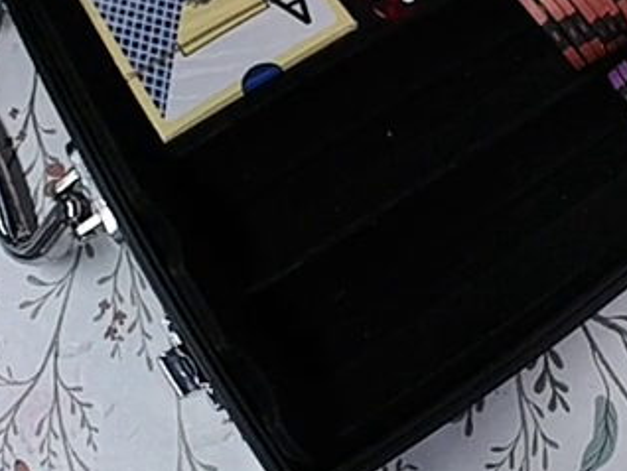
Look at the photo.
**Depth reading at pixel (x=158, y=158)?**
17.8 cm.

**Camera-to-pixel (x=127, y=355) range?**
19.3 cm.

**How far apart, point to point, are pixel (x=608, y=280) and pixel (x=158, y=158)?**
12.3 cm.

